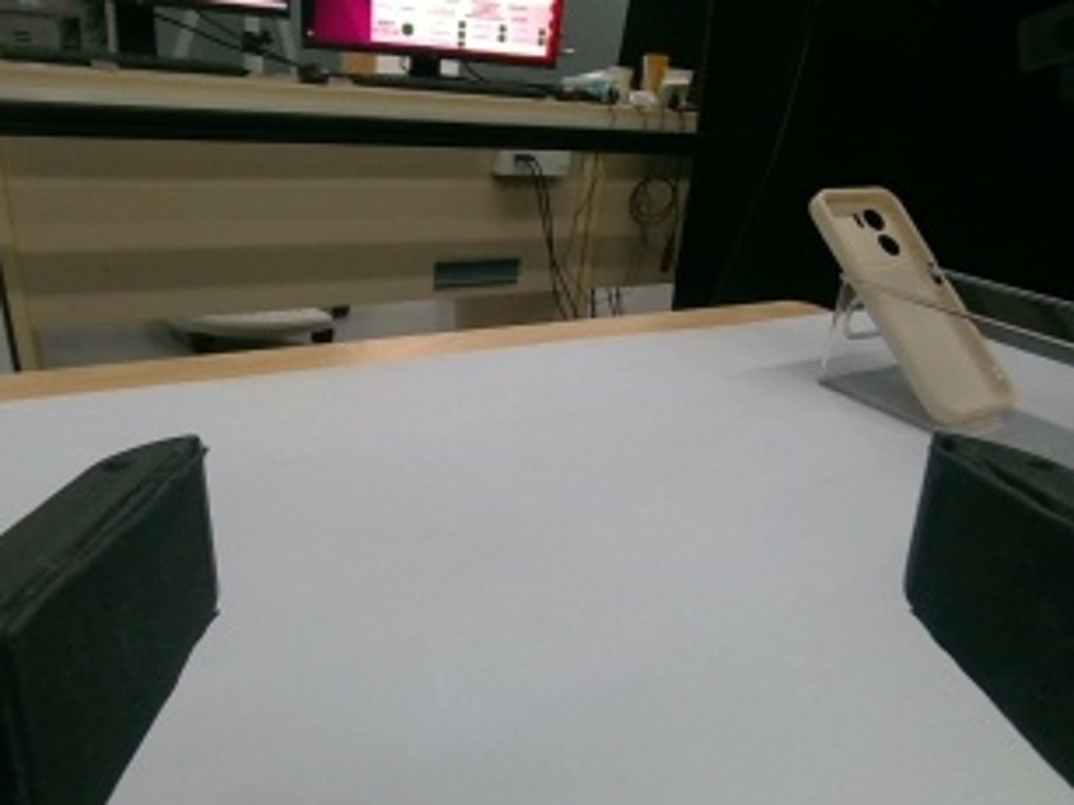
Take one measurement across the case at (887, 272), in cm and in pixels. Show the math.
Physical span ≈ 17.3 cm
Endpoints: (835, 189), (982, 423)
Span in pixels = √((982 − 835)² + (423 − 189)²) = 276 px
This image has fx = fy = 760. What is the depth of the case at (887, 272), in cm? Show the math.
Distance from the camera = focal length × physical span / span in pixels = 760 × 17.3 / 276 = 47.6 cm
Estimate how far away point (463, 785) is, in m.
0.195
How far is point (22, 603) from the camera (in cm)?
5.9
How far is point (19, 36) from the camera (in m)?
3.360
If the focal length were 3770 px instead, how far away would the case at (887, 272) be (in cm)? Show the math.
Distance from the camera = focal length × physical span / span in pixels = 3770 × 17.3 / 276 = 236.3 cm
